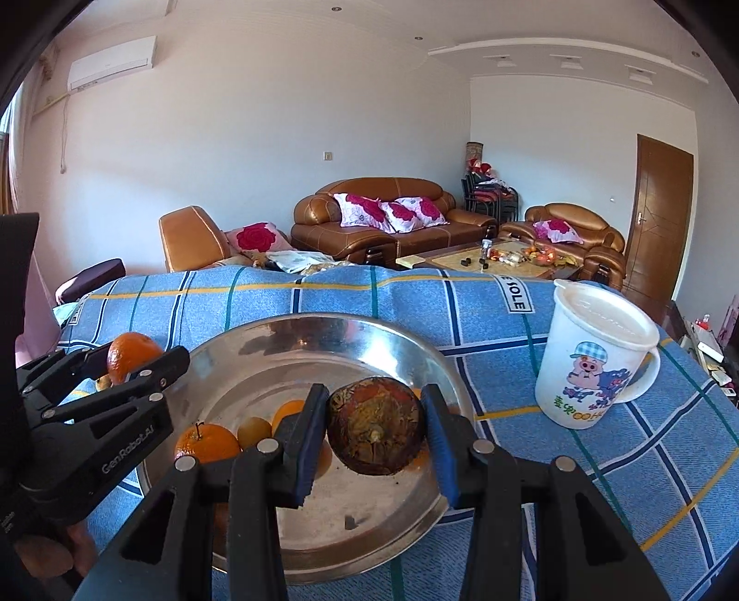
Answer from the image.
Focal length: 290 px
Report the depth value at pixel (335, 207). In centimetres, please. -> About 232 cm.
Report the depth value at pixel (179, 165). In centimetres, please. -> About 165 cm.
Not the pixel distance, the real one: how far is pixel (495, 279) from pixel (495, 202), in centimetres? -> About 357 cm.
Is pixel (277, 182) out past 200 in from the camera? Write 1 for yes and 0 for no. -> 0
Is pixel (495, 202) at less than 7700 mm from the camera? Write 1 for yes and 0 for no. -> 1
